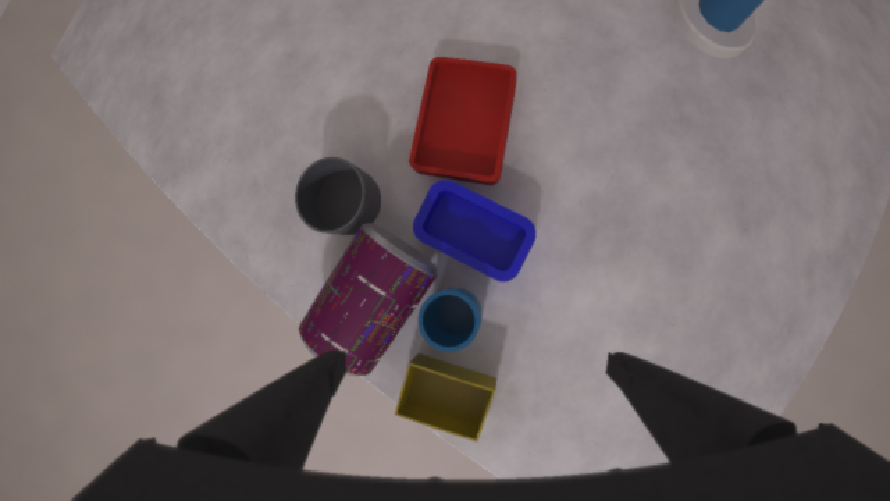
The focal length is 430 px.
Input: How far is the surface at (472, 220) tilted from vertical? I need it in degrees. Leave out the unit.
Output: 90
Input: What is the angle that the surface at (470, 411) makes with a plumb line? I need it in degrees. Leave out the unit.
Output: 90
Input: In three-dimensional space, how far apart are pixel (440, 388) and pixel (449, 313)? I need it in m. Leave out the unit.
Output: 0.07
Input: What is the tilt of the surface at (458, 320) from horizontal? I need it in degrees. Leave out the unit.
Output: 0
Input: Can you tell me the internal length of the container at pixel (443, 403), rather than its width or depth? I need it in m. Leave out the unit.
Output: 0.07
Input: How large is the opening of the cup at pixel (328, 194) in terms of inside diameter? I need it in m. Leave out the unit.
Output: 0.06
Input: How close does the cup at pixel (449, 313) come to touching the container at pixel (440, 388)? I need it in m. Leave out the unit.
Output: 0.02
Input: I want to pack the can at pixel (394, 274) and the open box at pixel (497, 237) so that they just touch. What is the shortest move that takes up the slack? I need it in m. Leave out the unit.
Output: 0.01
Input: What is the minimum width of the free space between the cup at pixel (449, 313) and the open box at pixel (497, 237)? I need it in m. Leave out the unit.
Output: 0.02
